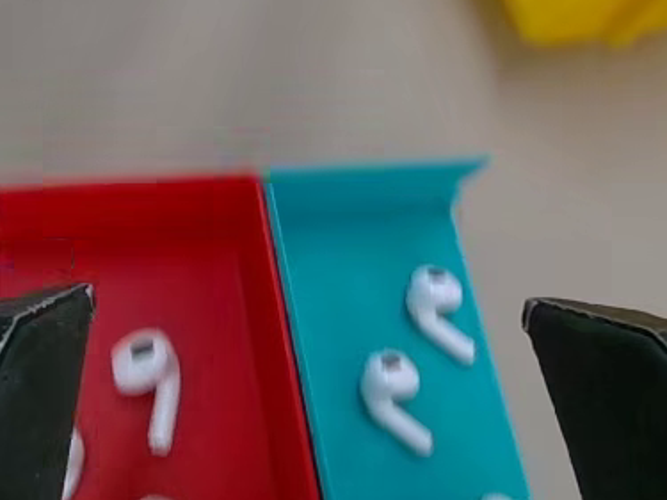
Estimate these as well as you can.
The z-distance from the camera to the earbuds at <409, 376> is 21.2 cm.
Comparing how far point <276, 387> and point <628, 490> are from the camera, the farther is point <276, 387>.
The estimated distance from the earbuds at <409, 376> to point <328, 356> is 2.5 cm.
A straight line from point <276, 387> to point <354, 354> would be 3.2 cm long.
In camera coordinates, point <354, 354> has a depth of 21.5 cm.
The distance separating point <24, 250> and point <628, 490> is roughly 16.6 cm.
